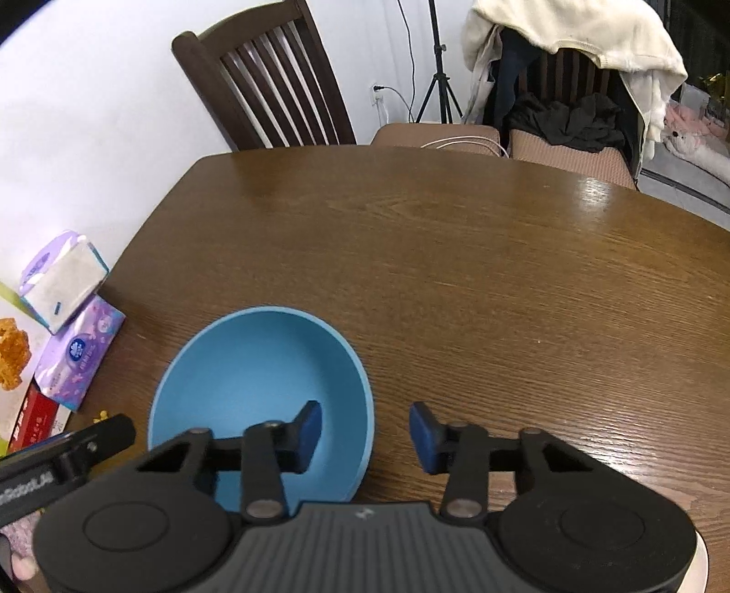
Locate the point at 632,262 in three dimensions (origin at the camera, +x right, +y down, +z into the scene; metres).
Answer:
(0.262, -0.066, 0.253)

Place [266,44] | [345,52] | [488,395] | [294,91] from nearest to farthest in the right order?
[488,395] → [266,44] → [294,91] → [345,52]

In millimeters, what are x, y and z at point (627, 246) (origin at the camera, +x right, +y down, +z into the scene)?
(266, -85, 262)

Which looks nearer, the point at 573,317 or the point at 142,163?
the point at 573,317

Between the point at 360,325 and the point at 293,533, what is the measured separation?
0.231m

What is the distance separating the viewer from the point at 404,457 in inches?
8.64

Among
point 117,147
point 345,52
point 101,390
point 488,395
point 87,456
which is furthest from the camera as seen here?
point 345,52

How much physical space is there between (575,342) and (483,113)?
0.955 metres

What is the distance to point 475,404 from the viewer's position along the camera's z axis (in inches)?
8.95

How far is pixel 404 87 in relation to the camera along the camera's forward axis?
1228 mm

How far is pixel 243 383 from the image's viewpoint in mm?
230

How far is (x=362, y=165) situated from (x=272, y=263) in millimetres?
172

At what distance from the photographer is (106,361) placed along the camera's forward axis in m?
0.318

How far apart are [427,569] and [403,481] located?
18.5 centimetres

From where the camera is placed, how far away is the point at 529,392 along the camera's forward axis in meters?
0.223

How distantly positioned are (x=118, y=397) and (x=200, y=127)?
494mm

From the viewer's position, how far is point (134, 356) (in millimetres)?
311

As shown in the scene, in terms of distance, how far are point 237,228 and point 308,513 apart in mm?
380

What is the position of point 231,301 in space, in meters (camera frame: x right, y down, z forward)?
(-0.133, -0.027, 0.316)

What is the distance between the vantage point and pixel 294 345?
0.214m

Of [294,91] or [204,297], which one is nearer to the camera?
[204,297]

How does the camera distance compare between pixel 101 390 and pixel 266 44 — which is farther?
pixel 266 44

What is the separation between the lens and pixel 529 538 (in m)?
0.044
